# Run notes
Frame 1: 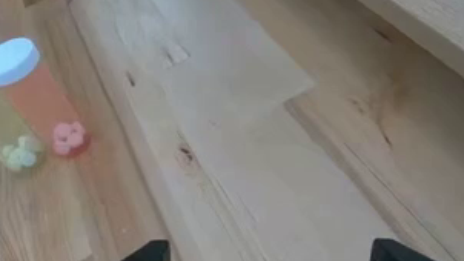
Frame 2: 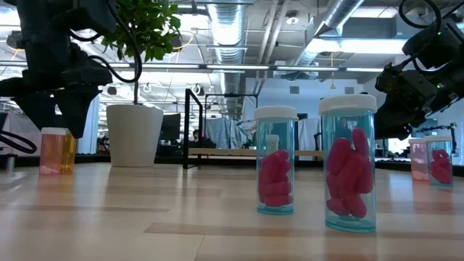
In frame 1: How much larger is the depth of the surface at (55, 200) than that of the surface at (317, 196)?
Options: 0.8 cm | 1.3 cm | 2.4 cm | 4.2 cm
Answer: 4.2 cm
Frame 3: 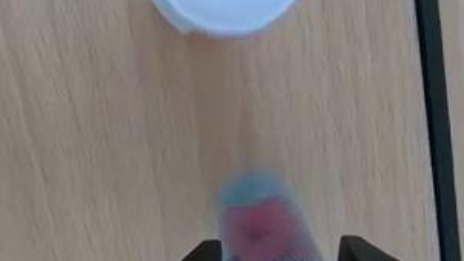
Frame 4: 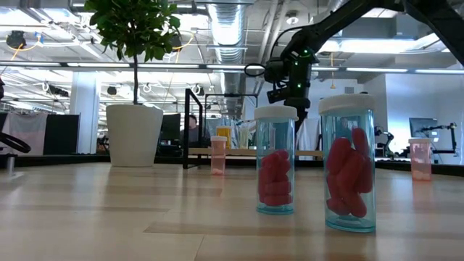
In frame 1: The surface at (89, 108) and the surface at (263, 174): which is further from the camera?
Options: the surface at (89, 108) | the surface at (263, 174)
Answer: the surface at (89, 108)
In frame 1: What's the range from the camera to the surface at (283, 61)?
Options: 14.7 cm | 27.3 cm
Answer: 27.3 cm
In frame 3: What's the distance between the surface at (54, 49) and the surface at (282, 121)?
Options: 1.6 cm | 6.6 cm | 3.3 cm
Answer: 6.6 cm
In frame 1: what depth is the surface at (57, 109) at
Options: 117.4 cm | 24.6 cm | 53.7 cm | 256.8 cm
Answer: 24.6 cm
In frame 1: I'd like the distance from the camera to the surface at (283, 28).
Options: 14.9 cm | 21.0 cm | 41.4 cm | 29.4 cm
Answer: 29.4 cm
